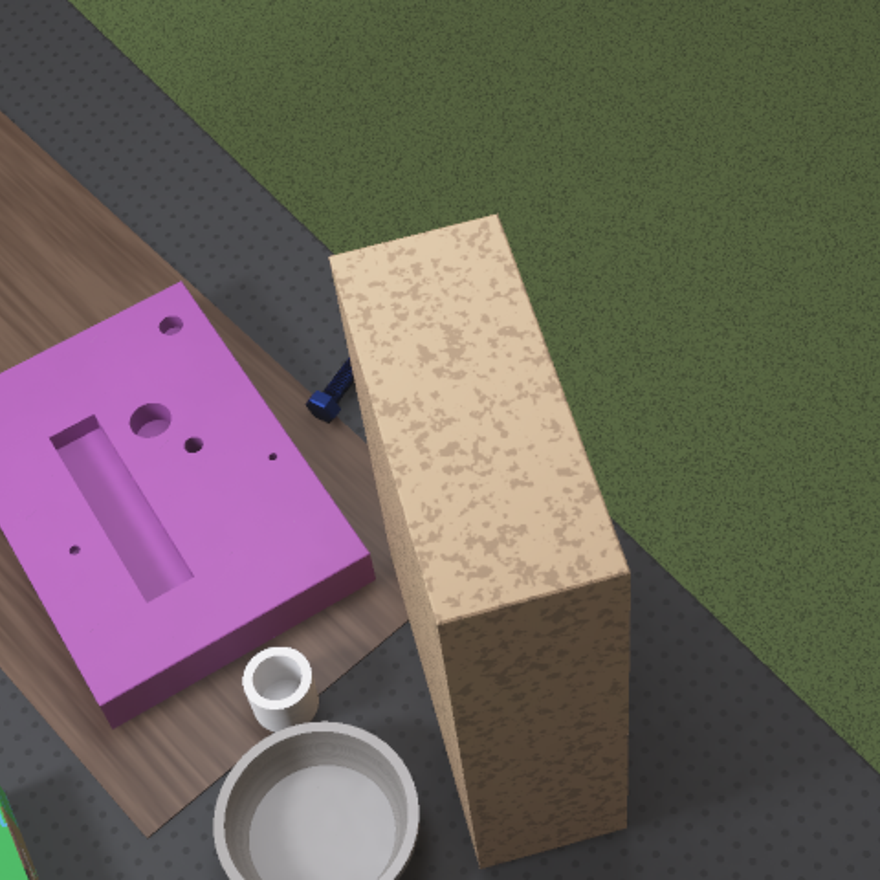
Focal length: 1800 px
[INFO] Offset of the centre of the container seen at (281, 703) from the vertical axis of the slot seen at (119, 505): 12.4 centimetres
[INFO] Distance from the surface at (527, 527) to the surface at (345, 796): 23.8 centimetres
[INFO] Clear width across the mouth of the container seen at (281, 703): 2.2 centimetres
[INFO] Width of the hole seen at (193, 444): 0.9 centimetres
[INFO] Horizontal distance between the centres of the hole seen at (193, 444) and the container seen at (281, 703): 13.5 centimetres
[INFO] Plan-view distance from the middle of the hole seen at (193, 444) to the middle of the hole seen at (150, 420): 2.7 centimetres
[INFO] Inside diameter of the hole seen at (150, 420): 2.1 centimetres
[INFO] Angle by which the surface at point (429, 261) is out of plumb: 90 degrees
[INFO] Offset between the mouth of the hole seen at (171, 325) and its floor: 1.0 centimetres
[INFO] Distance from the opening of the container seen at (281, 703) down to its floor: 2.3 centimetres
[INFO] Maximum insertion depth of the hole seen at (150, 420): 1.5 centimetres
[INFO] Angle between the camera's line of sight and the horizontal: 56 degrees
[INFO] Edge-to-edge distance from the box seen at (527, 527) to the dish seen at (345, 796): 1.8 centimetres
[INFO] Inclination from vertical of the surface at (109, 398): 90 degrees
